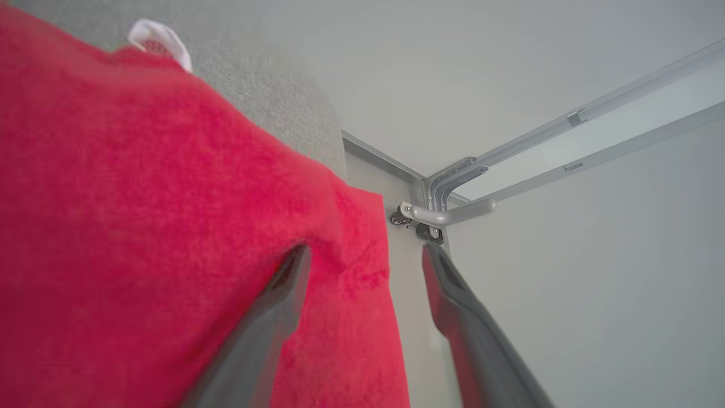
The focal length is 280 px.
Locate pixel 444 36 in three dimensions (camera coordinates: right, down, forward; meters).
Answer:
(0.136, -0.315, 0.460)

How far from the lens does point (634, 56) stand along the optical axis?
1.610 feet

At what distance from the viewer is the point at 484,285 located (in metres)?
0.67

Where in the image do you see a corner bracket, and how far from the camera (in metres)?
(440,192), 0.851 metres

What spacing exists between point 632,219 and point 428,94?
45.5cm

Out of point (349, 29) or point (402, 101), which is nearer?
point (349, 29)

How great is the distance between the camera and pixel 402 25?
1.446 feet

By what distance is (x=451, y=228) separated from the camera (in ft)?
2.61

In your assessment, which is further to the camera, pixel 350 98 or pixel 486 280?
pixel 486 280

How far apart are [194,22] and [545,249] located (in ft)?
2.21

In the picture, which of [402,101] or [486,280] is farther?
[486,280]

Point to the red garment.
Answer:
(141, 226)

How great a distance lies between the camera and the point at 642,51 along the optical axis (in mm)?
482

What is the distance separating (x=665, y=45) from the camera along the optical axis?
1.537 feet

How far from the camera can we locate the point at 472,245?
728mm

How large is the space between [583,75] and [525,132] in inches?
6.18

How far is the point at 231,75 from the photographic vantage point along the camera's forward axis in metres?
0.18

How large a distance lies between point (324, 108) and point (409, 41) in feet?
1.04

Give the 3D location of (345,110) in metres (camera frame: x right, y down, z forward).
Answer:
(-0.037, -0.246, 0.594)
